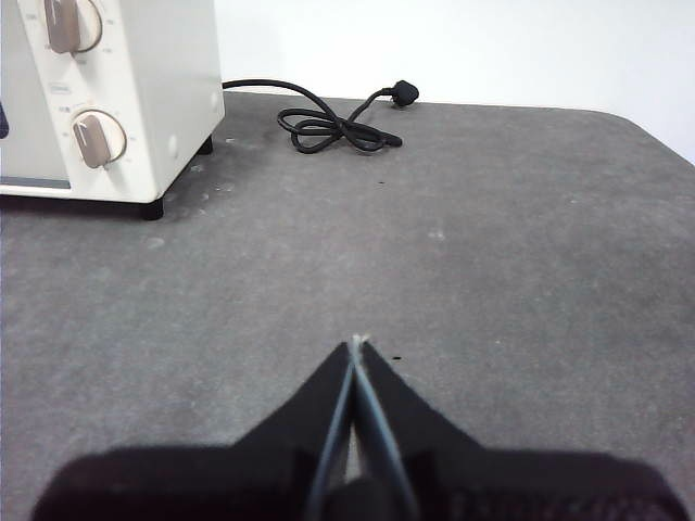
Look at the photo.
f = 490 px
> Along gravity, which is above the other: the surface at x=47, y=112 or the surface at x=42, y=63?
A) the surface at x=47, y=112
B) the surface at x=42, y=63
B
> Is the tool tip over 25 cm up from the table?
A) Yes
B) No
B
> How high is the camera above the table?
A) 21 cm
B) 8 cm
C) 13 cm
A
